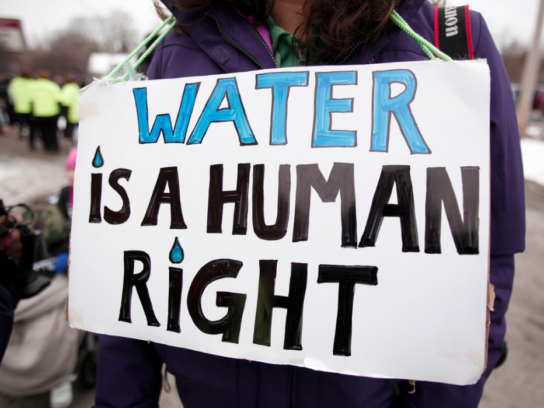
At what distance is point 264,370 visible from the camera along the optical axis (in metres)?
0.75

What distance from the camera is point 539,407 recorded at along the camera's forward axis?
177 cm

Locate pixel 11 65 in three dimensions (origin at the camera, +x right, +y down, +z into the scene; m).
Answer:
(-18.26, -9.75, 22.39)

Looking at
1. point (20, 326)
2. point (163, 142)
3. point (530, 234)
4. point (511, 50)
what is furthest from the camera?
point (511, 50)

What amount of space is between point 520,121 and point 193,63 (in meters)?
10.4

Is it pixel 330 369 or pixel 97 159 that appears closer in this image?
pixel 330 369

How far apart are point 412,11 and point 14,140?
11007 millimetres

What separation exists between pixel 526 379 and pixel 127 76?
2635 millimetres

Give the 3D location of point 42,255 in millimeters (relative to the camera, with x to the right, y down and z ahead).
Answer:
(-1304, 292, 1811)

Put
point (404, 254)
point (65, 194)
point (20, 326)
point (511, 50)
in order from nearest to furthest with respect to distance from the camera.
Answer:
1. point (404, 254)
2. point (20, 326)
3. point (65, 194)
4. point (511, 50)

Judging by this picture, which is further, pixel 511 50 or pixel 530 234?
pixel 511 50

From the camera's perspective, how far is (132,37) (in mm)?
36034

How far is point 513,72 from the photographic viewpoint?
24.3 meters

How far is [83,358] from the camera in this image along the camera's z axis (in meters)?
2.12

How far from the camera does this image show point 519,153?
736mm

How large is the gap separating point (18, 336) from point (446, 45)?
222 cm

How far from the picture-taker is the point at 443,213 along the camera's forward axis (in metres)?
0.63

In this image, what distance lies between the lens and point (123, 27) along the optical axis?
35.8 m

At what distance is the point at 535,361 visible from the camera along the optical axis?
2.07 meters

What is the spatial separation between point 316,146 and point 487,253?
0.39 meters

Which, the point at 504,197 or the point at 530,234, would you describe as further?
the point at 530,234

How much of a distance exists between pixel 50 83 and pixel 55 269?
6.67m

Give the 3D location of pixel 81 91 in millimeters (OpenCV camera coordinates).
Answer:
(-497, -292, 831)
